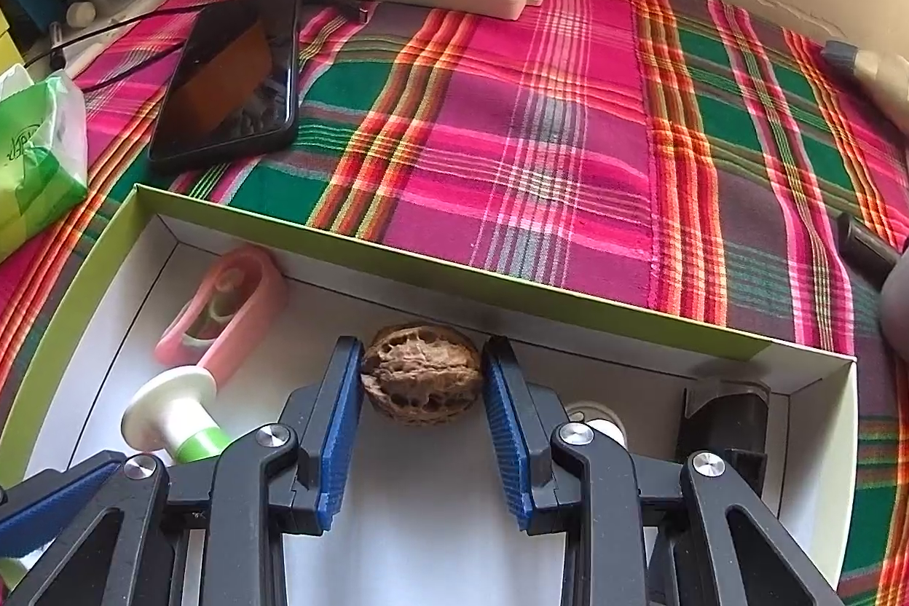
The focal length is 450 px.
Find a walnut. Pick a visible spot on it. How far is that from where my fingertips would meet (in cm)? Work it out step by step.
Where the fingertips would meet: at (422, 361), depth ≈ 12.9 cm
Walnut: at (419, 371), depth ≈ 10.4 cm
Ahead = object depth - fingertip depth = 10.4 - 12.9 = -2.5 cm
Right of the fingertips ≈ -0.1 cm
Down from the fingertips ≈ -0.4 cm
Distance = sqrt(ahead^2 + right^2 + down^2) = sqrt((-2.5)^2 + (-0.1)^2 + (-0.4)^2) = 2.5 cm
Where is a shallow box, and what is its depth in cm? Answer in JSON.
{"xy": [423, 591], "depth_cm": 9.4}
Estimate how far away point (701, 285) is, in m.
0.140
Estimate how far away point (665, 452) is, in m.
0.108
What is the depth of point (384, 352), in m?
0.110
